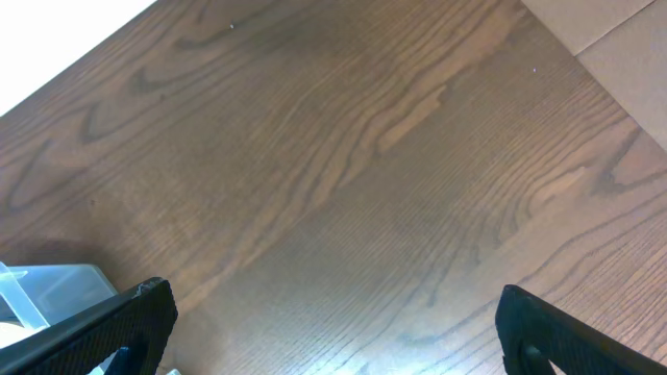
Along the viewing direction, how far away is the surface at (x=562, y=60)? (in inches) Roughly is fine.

17 in.

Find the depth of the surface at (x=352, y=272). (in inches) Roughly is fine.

16 in.

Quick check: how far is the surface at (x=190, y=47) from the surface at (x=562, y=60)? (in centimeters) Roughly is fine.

48 cm.

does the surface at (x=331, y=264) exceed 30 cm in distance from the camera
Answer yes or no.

Yes.

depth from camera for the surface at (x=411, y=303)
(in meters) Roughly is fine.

0.40 m.

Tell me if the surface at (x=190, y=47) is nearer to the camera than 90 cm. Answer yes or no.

Yes.

